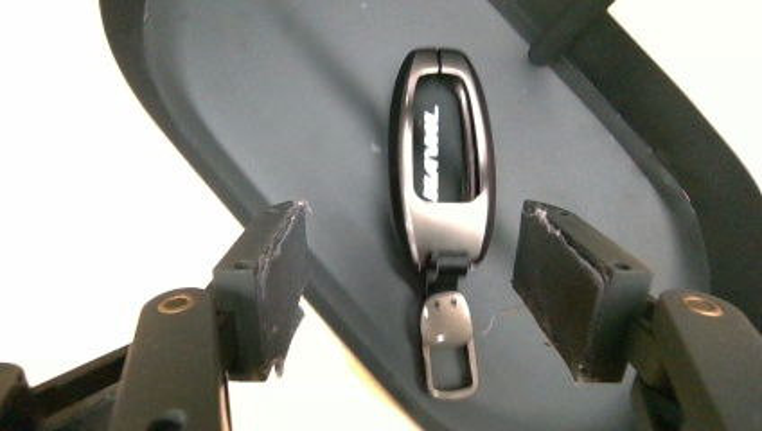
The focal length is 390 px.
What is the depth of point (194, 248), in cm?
15.6
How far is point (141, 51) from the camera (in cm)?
16.0
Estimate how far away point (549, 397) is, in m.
0.162
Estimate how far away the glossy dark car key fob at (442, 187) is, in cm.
15.4
